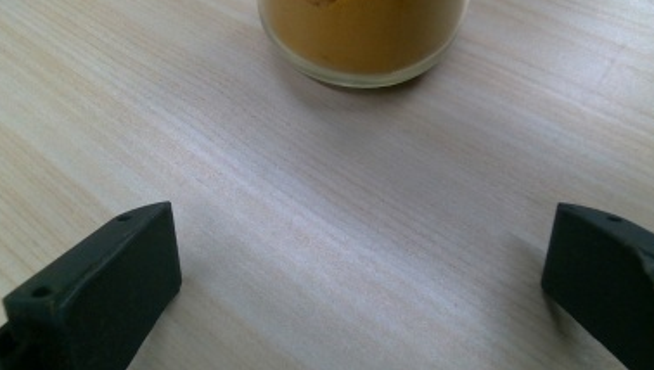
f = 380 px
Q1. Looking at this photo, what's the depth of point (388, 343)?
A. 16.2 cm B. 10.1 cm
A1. B

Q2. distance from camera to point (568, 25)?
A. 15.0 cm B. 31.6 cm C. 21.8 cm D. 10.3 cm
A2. A

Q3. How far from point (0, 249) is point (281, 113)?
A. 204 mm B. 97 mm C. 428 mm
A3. B

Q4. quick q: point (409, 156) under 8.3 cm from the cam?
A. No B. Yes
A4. A

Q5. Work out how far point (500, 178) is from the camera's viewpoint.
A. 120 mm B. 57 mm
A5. A

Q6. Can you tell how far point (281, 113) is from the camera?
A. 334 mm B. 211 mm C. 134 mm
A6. C

